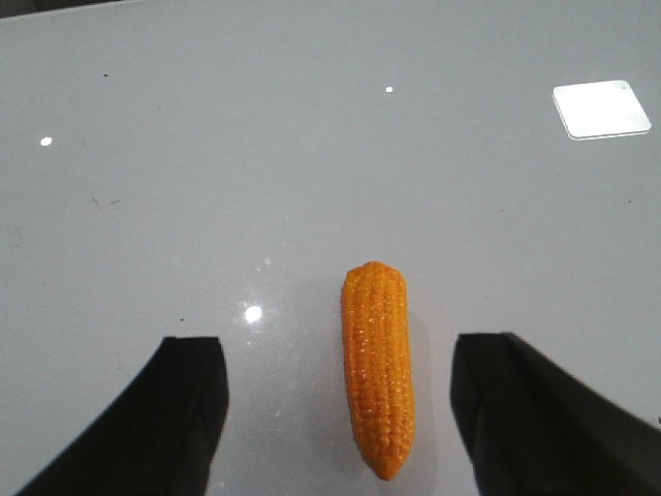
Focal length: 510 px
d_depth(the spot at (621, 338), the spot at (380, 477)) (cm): 5
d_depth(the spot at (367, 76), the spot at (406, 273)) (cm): 16
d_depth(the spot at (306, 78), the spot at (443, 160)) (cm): 10
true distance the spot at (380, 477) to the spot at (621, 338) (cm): 19
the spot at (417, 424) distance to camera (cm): 33
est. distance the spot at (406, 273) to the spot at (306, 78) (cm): 28
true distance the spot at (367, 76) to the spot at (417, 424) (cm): 37
